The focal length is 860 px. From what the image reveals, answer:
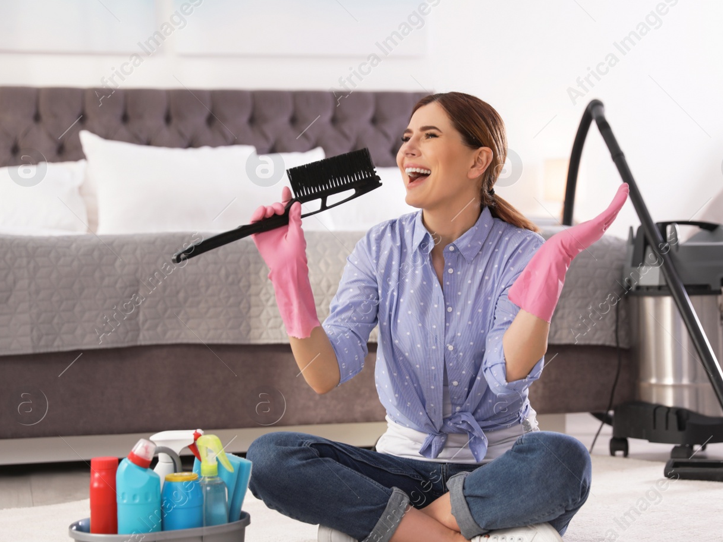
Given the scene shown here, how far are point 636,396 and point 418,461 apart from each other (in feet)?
3.51

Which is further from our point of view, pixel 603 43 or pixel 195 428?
pixel 603 43

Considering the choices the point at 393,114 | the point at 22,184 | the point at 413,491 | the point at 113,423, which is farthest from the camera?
the point at 393,114

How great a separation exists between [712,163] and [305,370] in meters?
3.75

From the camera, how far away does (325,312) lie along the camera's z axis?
2.21 metres

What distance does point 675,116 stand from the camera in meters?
4.41

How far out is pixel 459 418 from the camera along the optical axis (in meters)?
1.41

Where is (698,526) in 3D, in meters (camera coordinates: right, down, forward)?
(0.63, 0.47, 1.56)

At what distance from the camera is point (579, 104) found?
4262 millimetres

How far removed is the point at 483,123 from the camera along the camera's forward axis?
58.2 inches

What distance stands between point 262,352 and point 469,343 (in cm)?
88

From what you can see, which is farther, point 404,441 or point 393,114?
point 393,114

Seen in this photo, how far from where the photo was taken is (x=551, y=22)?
4222 millimetres

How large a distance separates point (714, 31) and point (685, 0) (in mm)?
223

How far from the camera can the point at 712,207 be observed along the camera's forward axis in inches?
171

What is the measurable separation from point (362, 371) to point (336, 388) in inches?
3.2

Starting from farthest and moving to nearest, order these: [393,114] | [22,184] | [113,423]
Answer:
[393,114], [22,184], [113,423]

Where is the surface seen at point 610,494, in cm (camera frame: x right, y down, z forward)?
(54, 49, 185)

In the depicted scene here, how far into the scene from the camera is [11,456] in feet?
7.11

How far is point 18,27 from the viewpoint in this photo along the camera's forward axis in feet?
12.2

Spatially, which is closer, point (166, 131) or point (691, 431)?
point (691, 431)

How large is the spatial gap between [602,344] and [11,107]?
2.66m

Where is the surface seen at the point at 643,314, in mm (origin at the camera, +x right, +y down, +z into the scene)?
(749, 116, 2258)
